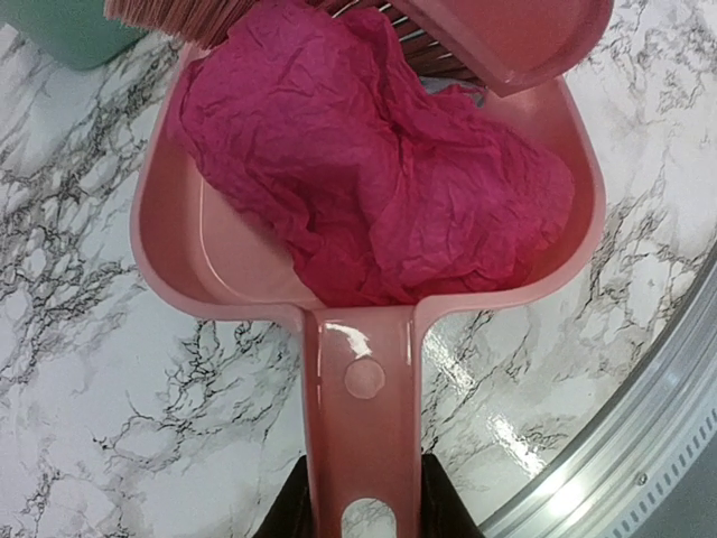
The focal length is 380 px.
Depth estimate for the big magenta paper scrap at x=370, y=179, please. I need it in centimetres. Tell me briefly.
7.7 centimetres, roughly.

Tell me the distance between the camera and the pink dustpan at x=168, y=258. I need it in centimetres. Tell me briefly.
Maybe 10.2 centimetres.

How far from the camera would you say the spot at pixel x=329, y=439 is? I need it in centimetres. Tell me briefly.
About 8.1 centimetres.

What's the distance to the spot at pixel x=101, y=516 from the camera position? I need it in centimetres. Tell me briefly.
Depth: 21.1 centimetres.

How far away does the spot at pixel x=67, y=240 sit from the point where this was shot? I need it in centimetres. Tell me briefly.
Maybe 22.4 centimetres.

I want to know how far the spot at pixel x=517, y=504 is from the camera. I need it in centimetres. Tell me briefly.
Roughly 21.8 centimetres.

Depth check: is the spot at pixel x=101, y=76 in front of the spot at pixel x=298, y=179 from the camera's point of view?
no

